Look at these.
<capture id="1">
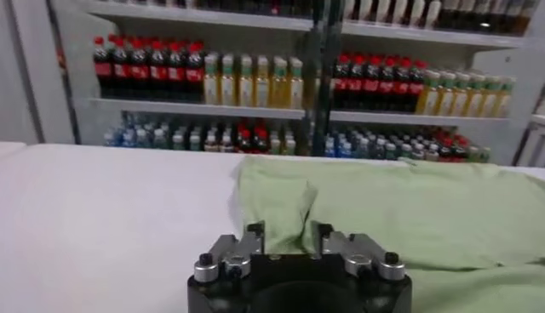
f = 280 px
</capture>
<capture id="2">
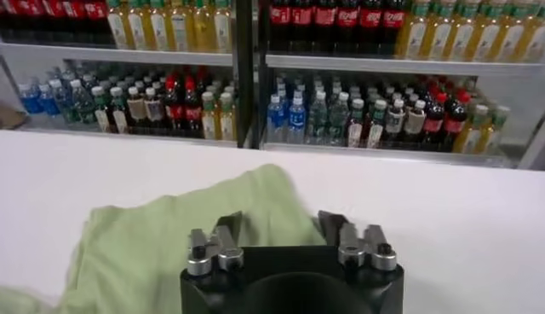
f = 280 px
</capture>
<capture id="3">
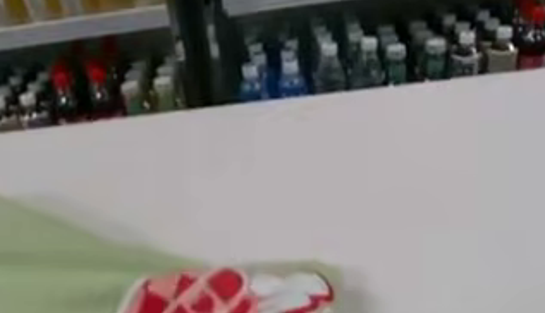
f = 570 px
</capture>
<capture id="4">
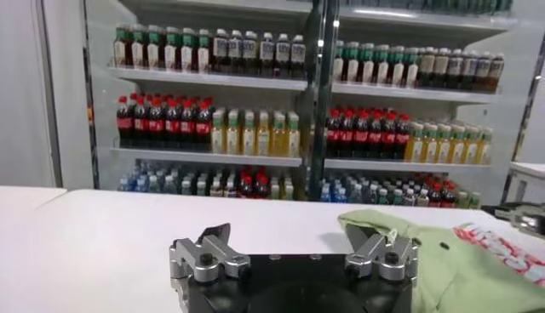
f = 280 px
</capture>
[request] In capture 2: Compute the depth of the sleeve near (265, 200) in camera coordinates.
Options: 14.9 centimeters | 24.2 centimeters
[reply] 24.2 centimeters
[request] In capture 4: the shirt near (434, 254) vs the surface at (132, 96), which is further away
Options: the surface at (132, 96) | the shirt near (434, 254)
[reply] the surface at (132, 96)
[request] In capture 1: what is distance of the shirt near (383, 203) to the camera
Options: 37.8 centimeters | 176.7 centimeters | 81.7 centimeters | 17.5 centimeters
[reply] 37.8 centimeters
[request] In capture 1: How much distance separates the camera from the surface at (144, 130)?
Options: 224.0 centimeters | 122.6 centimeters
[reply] 122.6 centimeters
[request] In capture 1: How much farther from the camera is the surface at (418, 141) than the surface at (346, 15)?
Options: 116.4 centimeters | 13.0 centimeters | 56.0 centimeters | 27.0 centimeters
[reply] 27.0 centimeters
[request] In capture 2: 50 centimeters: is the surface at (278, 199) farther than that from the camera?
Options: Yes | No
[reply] No
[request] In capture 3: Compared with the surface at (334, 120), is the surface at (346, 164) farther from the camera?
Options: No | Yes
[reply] No
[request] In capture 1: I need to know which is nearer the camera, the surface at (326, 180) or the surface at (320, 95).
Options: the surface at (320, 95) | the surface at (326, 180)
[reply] the surface at (326, 180)
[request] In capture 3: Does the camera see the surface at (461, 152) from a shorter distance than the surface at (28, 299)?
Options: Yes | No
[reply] No
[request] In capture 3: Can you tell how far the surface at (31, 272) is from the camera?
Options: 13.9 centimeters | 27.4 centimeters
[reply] 27.4 centimeters
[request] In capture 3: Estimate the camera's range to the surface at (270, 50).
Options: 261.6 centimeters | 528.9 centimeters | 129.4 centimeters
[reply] 129.4 centimeters
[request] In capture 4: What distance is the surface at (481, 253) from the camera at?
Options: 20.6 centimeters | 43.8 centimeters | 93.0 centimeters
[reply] 43.8 centimeters
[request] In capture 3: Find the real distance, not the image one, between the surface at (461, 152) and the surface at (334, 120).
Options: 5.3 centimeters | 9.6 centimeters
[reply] 9.6 centimeters
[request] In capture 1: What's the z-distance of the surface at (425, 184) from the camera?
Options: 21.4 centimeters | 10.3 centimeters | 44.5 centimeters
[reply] 44.5 centimeters
